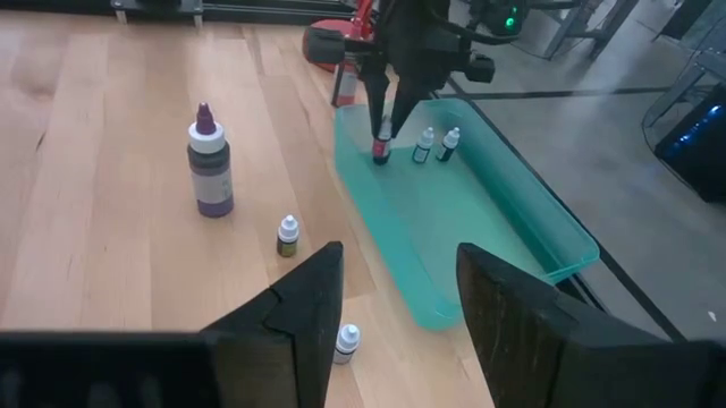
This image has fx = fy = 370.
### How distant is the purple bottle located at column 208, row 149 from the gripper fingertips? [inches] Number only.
9.6

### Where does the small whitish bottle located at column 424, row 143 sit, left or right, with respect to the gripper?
right

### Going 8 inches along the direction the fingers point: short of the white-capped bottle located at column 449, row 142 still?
yes

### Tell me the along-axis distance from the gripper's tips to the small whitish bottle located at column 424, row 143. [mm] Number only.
358

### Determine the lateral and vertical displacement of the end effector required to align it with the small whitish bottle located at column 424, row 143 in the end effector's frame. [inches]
2.6 to the right, 1.4 down

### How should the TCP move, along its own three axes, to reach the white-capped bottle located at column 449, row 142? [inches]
4.0 to the right, 1.4 down, 14.6 forward

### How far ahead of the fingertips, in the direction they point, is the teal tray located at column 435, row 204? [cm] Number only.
31.2

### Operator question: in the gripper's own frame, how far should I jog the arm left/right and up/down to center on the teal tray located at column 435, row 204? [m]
0.075 to the right, 0.099 down

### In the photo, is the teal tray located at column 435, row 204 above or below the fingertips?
above

